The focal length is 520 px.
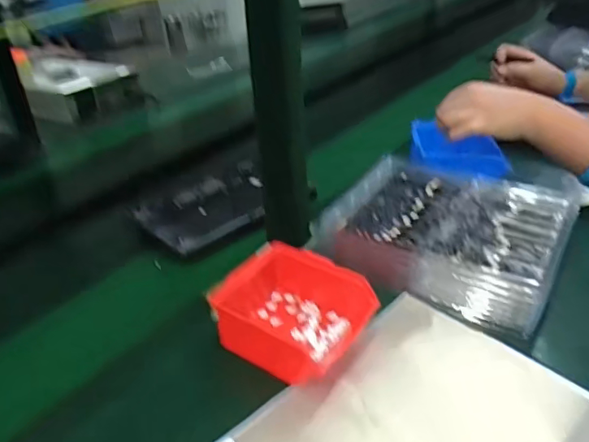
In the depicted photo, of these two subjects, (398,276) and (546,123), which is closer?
(398,276)

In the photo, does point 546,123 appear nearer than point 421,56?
Yes

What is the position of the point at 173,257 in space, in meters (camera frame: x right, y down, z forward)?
(-0.159, 0.047, 0.669)

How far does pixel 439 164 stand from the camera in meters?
0.78

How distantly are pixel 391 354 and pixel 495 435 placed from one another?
0.12 metres

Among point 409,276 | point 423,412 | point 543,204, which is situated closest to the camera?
point 423,412

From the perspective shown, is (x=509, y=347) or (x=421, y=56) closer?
(x=509, y=347)

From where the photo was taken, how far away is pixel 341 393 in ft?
1.59

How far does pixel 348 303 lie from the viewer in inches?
22.29

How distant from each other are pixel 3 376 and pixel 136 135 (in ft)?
2.76

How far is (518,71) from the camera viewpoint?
1.06 m

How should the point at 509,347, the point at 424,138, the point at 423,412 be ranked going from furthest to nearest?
1. the point at 424,138
2. the point at 509,347
3. the point at 423,412

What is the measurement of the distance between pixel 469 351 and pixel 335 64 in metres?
1.66

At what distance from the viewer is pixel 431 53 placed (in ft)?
7.58

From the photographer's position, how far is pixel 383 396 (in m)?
0.48

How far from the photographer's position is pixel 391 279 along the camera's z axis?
0.62 metres

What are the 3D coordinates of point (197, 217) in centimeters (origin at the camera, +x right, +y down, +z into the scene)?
(-14.3, -0.5, 75.1)

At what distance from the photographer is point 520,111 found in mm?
747

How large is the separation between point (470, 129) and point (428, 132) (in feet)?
0.37

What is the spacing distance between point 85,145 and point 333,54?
112.8 cm

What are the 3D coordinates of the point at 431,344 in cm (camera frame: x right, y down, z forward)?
(13.9, 12.6, 53.9)

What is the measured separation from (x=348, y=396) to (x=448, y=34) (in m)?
2.21

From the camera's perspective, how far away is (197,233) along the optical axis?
704mm
